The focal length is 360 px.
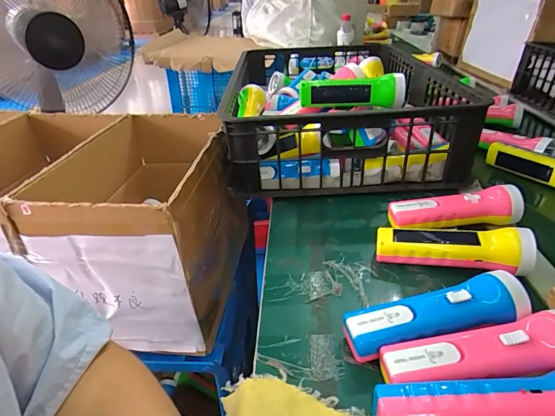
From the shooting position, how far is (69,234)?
0.446m

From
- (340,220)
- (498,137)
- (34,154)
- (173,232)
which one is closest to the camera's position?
(173,232)

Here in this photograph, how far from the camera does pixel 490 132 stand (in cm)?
69.9

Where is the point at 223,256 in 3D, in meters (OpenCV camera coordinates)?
(-0.091, 0.082, 0.617)

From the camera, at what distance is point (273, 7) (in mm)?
1569

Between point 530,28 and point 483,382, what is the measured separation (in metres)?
1.028

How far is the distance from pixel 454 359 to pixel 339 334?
10.5cm

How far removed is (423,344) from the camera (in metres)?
0.306

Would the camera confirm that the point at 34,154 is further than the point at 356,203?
Yes

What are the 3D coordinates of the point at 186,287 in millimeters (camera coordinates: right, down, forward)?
(-118, 103, 469)

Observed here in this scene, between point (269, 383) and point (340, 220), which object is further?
point (340, 220)

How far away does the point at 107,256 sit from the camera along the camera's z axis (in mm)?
459

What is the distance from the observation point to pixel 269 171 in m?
0.574

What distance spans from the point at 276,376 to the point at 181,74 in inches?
55.93

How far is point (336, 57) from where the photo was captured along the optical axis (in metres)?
1.026

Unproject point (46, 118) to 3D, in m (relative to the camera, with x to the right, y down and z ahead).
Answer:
(-0.469, -0.182, 0.740)

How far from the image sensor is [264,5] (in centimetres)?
162.0

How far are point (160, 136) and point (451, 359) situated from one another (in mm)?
645

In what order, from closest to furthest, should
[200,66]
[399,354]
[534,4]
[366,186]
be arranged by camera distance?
[399,354] < [366,186] < [534,4] < [200,66]

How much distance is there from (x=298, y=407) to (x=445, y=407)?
112 mm

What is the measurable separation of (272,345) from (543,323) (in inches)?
9.21

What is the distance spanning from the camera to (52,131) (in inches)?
29.76

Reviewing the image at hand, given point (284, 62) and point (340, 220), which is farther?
point (284, 62)
